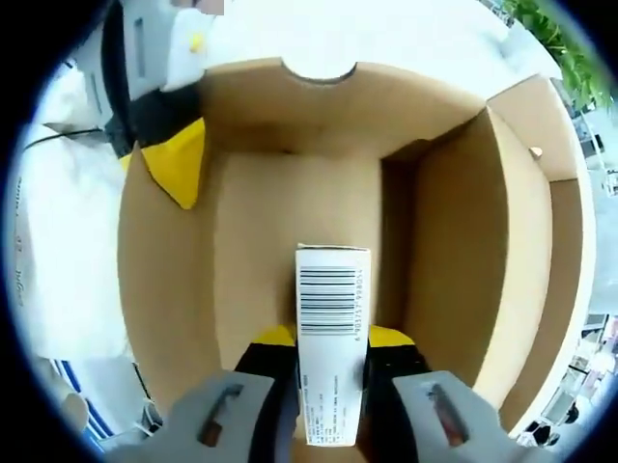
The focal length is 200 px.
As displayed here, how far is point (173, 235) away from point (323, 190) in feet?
0.338

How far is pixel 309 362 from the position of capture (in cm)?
7.3

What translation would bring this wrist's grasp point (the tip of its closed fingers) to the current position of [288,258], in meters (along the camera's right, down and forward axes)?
(-0.037, -0.039, 0.011)

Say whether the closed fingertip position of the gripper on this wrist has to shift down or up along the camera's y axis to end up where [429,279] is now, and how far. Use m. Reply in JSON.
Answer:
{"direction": "up", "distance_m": 0.028}

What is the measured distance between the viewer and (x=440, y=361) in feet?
0.269

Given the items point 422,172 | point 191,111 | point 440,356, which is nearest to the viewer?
point 191,111

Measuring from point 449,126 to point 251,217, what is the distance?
137mm

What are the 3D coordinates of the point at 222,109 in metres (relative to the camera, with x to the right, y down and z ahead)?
(-0.052, -0.063, 0.077)

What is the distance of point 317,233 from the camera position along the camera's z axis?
141mm

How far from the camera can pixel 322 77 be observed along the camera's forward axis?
64 millimetres

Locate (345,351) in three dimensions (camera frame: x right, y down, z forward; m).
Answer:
(0.008, 0.047, 0.073)

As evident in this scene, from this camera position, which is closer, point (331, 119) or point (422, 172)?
point (331, 119)

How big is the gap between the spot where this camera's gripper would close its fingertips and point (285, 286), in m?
0.045

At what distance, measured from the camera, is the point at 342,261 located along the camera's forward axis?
0.075 meters

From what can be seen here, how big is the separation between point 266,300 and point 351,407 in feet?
0.305

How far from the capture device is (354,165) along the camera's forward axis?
0.470ft

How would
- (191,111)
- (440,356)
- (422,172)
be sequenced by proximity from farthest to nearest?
(422,172), (440,356), (191,111)

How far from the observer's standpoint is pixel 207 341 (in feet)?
0.386

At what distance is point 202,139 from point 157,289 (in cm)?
7.8

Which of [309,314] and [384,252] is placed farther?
[384,252]

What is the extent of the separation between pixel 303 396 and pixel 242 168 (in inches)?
5.94

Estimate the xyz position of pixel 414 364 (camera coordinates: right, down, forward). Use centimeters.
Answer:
(3.5, 5.0, 6.2)

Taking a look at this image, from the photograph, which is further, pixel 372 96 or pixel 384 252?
pixel 384 252

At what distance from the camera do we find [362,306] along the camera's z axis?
74mm

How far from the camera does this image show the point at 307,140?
11.8cm

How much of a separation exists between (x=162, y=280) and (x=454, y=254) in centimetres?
15.2

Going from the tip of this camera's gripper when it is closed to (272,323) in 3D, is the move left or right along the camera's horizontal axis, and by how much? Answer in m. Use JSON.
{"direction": "left", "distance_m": 0.051}
